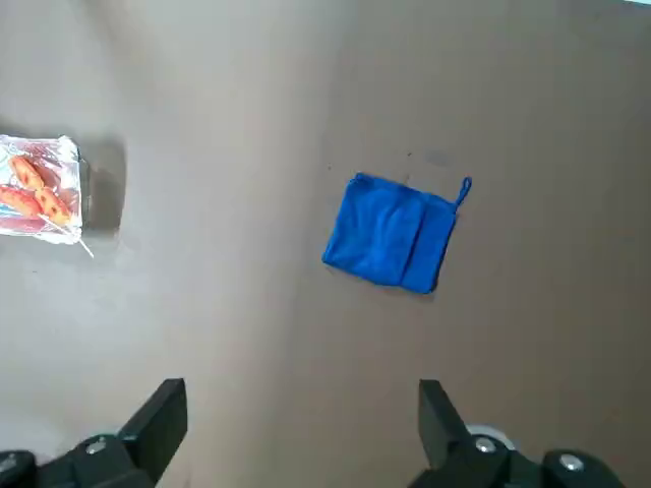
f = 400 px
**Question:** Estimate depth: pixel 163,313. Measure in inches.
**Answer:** 24.7 in.

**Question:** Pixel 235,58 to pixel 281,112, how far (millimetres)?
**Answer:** 106 mm.

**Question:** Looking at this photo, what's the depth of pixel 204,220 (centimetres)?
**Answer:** 61.1 cm.

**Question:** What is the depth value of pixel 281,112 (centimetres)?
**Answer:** 59.3 cm.

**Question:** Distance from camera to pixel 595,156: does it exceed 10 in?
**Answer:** Yes.

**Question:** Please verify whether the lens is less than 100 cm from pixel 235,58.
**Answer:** Yes.

